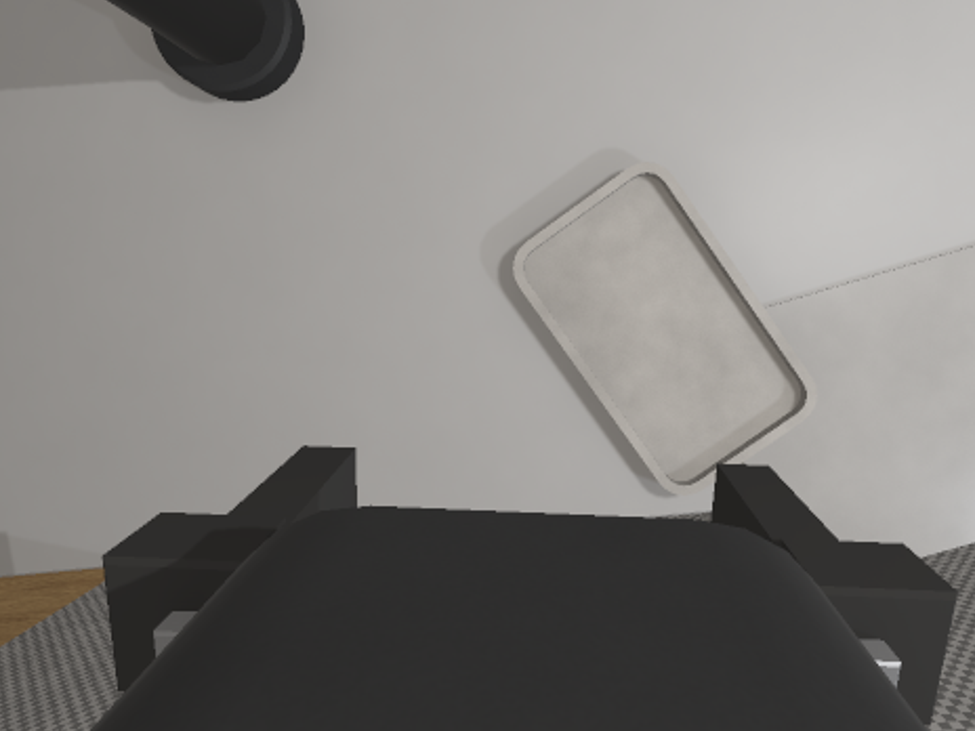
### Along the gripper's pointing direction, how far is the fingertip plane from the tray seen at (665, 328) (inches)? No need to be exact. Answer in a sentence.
The tray seen at (665, 328) lies ahead of the gripper tips, along the gripper axis, by 10 inches.

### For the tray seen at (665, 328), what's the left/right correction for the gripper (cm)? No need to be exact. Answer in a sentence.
To line the gripper up with the tray seen at (665, 328), it needs to move 8 centimetres to the right.

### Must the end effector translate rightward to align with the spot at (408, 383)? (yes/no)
no

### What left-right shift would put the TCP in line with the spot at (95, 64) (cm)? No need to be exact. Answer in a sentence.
For the fingers to line up with the spot at (95, 64), the hand should shift 30 centimetres to the left.

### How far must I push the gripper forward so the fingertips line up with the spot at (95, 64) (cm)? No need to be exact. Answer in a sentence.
The forward offset of the spot at (95, 64) from the gripper's fingertips along the approach axis is 29 centimetres.

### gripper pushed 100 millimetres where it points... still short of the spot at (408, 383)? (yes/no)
yes

